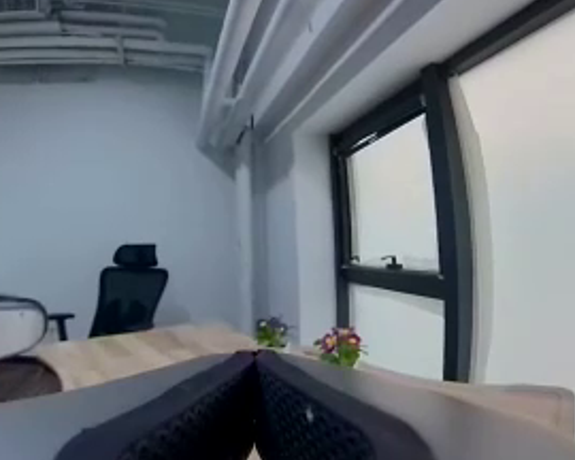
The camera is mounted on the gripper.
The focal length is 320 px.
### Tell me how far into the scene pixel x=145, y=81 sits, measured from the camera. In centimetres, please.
273cm

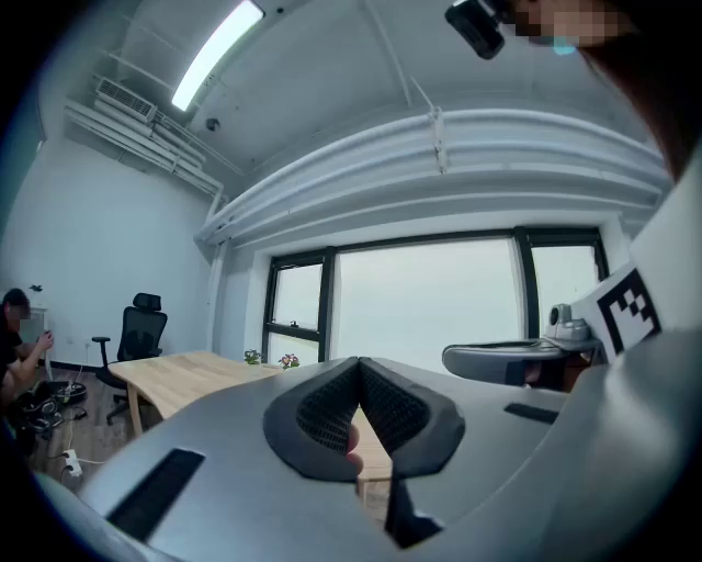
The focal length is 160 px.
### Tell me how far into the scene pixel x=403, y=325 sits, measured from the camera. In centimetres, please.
129cm

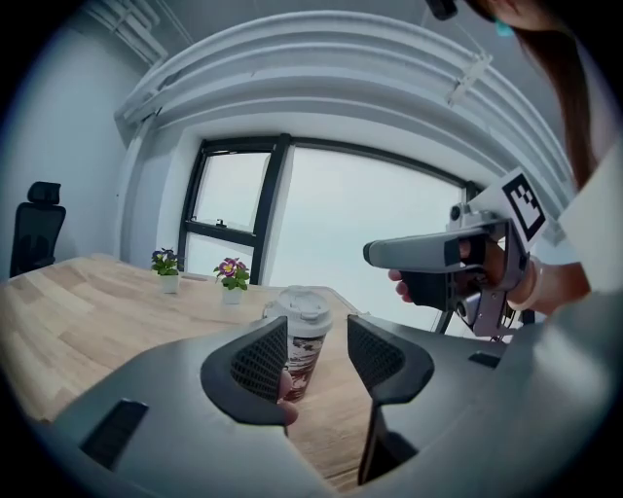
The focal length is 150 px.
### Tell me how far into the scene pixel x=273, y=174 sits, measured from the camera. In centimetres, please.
104cm

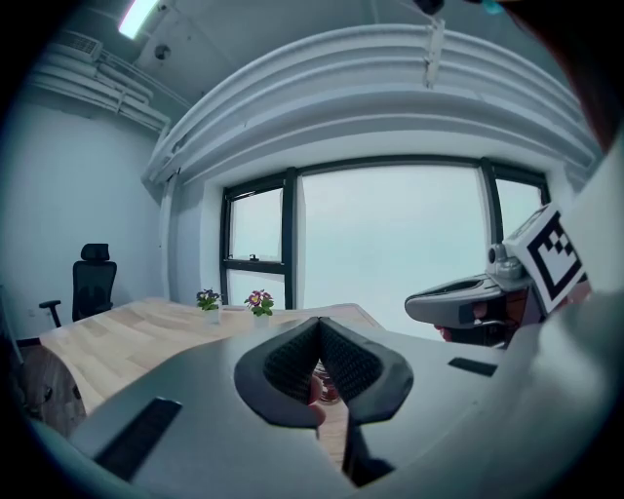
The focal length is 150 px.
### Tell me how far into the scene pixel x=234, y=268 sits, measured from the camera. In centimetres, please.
151cm

